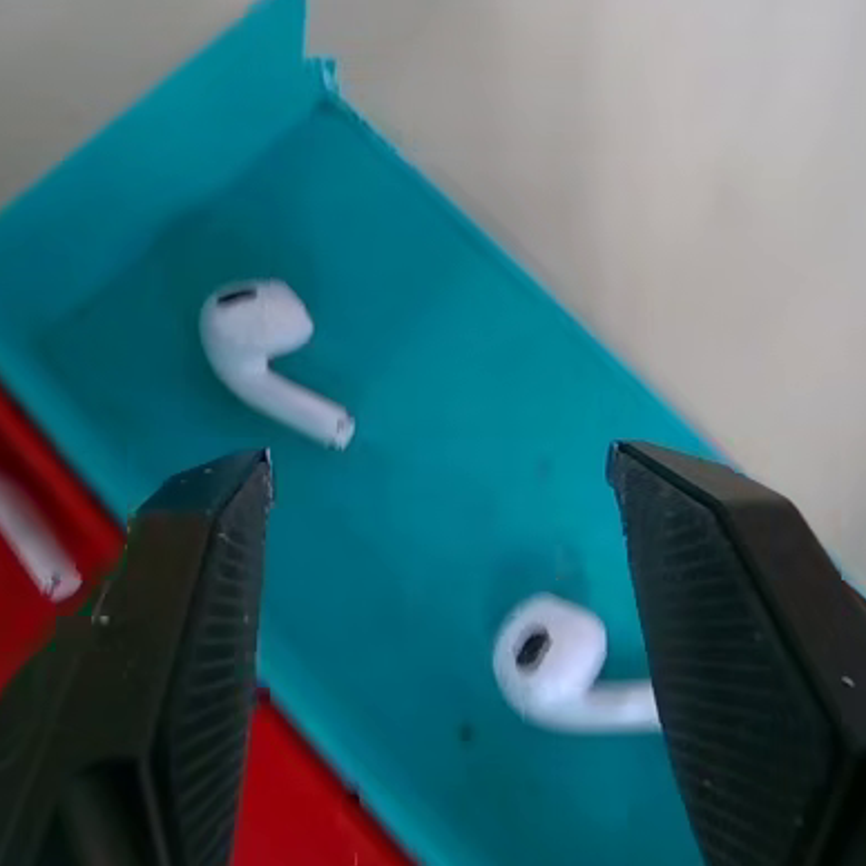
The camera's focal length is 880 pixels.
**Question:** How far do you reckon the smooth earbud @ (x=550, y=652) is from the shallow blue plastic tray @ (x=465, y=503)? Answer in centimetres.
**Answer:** 3.7 centimetres

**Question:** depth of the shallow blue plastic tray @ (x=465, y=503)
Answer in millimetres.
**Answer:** 156 millimetres

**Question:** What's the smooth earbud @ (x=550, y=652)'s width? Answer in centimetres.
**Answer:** 1.5 centimetres

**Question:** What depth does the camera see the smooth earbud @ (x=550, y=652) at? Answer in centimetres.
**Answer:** 12.5 centimetres

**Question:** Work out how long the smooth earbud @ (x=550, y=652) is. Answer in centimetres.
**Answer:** 2.2 centimetres

